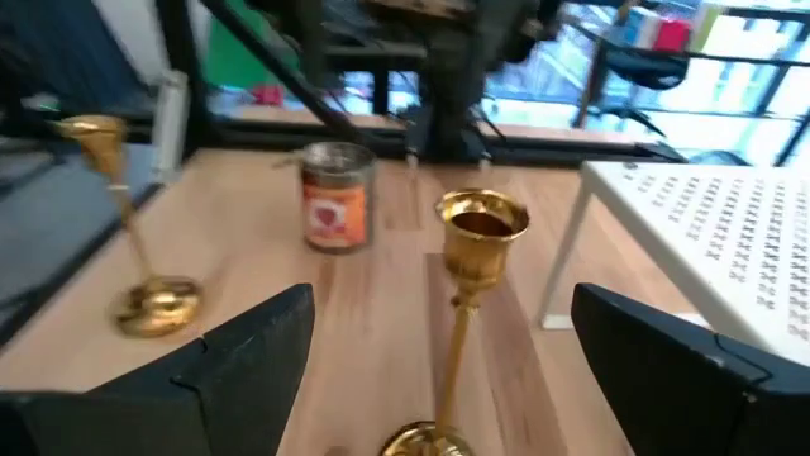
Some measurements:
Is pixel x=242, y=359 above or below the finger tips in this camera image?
below
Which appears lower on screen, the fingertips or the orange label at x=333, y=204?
the fingertips
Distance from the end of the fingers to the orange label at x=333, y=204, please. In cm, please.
roughly 29.3 centimetres
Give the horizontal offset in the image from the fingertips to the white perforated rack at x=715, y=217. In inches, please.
6.3 inches right
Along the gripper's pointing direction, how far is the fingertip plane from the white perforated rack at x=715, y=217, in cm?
roughly 12.0 centimetres
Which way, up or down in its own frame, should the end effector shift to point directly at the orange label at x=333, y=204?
down
